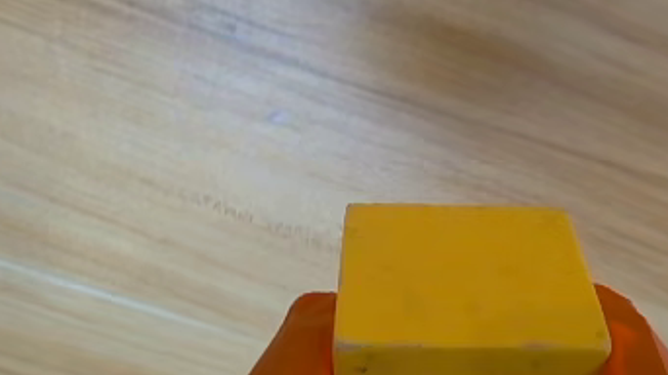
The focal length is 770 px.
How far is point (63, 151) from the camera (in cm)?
23.2
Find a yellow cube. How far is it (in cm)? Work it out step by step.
Position in the image: (473, 342)
Edges: (334, 351), (608, 351)
Apparent size = 608 − 334 = 274 px
Real size ≈ 4.0 cm
Depth = focal length × real size ÷ apparent size = 770 × 4.0 ÷ 274 = 11.2 cm
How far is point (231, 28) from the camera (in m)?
0.215
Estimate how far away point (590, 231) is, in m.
0.249
